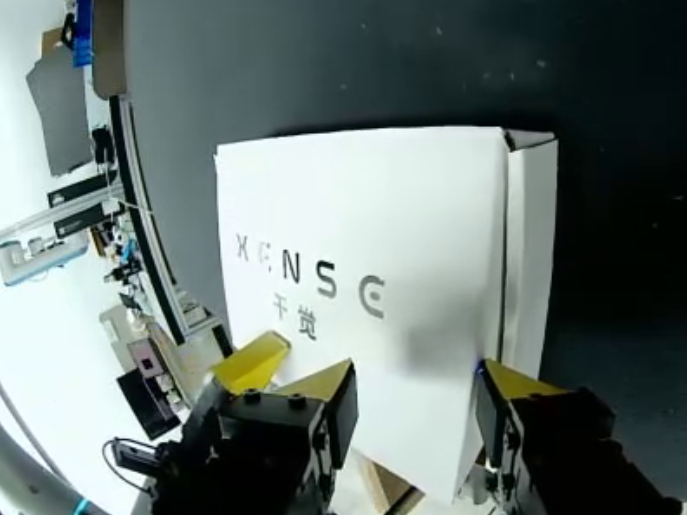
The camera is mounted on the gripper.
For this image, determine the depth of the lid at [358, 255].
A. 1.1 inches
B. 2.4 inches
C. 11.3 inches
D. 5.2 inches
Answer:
D
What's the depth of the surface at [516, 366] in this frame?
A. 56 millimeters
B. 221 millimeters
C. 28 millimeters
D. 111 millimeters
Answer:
D
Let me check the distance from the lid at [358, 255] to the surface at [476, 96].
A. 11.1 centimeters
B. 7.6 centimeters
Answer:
B
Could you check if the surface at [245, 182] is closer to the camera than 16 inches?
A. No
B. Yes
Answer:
B
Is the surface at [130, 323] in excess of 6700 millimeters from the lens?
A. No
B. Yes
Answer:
A
